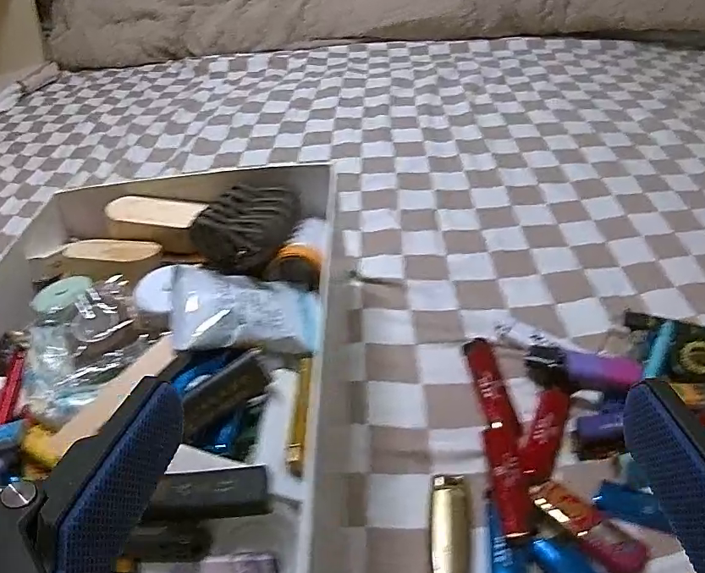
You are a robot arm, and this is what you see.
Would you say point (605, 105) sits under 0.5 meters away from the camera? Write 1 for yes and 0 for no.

0

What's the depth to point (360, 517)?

0.293 meters

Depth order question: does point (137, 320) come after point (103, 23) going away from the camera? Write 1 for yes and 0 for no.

0

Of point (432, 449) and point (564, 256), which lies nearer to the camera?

point (432, 449)

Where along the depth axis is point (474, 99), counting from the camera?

0.728 meters

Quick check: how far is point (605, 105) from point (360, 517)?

0.675 meters

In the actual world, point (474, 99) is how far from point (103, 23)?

0.840 meters

